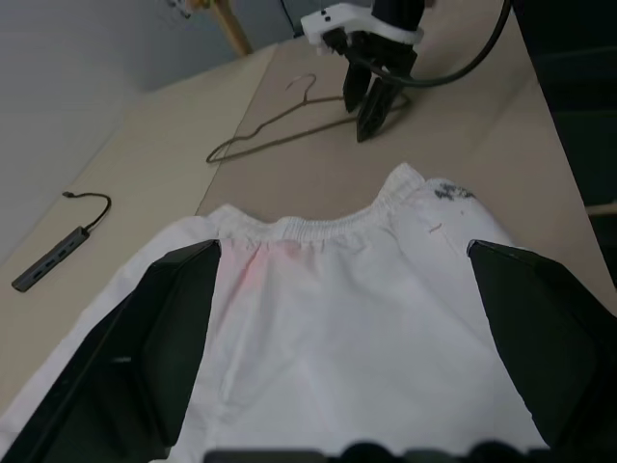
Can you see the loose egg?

No.

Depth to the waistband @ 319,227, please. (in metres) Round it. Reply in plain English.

About 0.33 m from the camera.

